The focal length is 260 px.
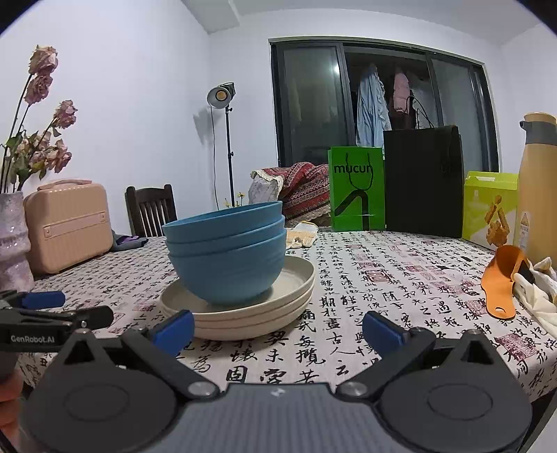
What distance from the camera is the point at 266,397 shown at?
54 mm

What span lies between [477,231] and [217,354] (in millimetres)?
679

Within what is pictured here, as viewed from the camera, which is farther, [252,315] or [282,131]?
[282,131]

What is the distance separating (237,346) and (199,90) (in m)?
2.21

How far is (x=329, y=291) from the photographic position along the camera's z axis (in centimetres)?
36.7

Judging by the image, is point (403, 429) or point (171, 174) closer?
point (403, 429)

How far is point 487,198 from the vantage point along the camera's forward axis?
1.587 ft

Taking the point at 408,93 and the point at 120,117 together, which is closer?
the point at 120,117

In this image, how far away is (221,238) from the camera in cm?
24.2

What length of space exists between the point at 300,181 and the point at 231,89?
1.10 m

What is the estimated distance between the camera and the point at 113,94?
86.2cm

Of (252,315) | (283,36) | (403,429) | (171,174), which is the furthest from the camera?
(283,36)

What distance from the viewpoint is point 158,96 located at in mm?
1243

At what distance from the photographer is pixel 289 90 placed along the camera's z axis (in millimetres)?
2037

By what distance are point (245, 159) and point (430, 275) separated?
1902mm

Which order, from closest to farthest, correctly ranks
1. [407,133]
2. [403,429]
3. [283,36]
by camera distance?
[403,429], [407,133], [283,36]

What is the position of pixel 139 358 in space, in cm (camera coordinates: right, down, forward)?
(-4.4, 3.3, 6.7)

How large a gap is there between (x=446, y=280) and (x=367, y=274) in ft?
0.45

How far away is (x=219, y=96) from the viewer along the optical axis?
168.0 cm

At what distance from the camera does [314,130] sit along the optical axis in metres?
2.12

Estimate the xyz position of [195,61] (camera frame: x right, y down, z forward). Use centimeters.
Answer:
(-69.6, -156.9, 164.3)

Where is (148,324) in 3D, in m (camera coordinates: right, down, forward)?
(-0.167, 0.094, 0.294)

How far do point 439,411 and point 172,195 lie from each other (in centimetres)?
157.5
